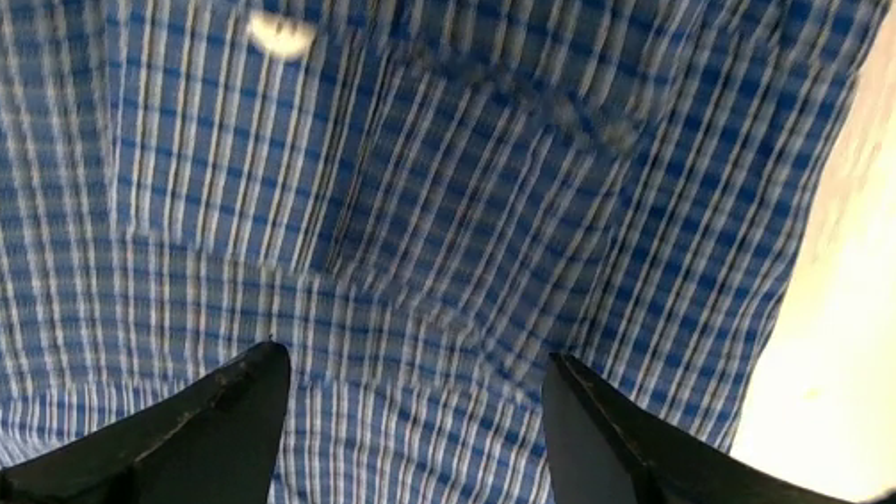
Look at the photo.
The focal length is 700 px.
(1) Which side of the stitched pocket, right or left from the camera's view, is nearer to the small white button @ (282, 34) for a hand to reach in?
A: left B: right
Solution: A
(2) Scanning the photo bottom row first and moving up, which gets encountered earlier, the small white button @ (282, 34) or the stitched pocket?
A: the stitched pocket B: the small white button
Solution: A
